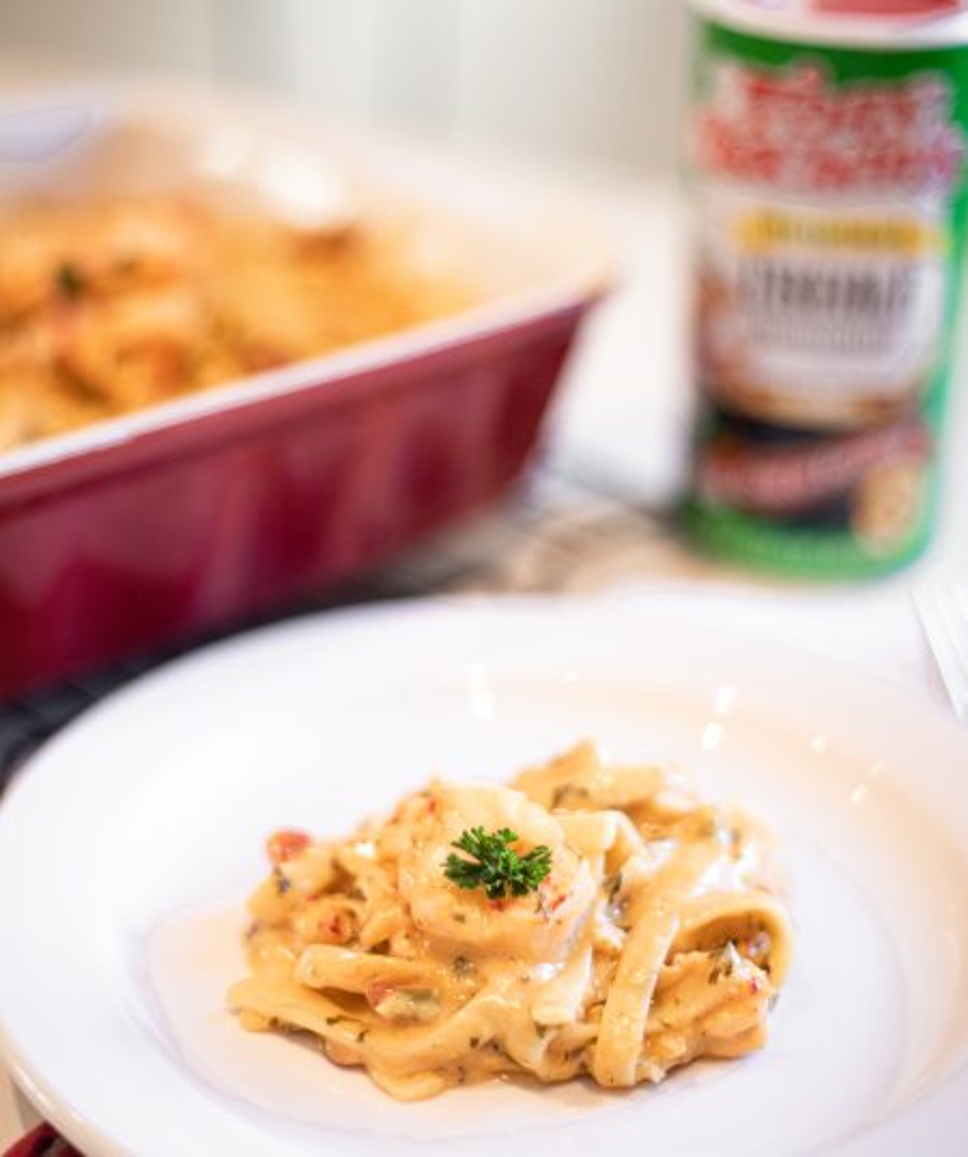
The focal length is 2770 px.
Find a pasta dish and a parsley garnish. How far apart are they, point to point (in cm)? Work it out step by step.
Pasta dish: pixel (525, 934), depth ≈ 57.0 cm
Parsley garnish: pixel (495, 863), depth ≈ 57.5 cm
Difference across the image ≈ 1.5 cm
Depth difference = 57.5 - 57.0 = 0.5 cm
Straight-line distance = sqrt(difference across the image^2 + depth difference^2) = sqrt(1.5^2 + 0.5^2) = 1.6 cm
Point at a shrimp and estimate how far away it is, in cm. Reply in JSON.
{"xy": [474, 908], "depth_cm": 57.4}
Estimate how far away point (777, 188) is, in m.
0.77
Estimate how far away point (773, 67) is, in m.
0.75
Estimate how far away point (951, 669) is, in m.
0.69
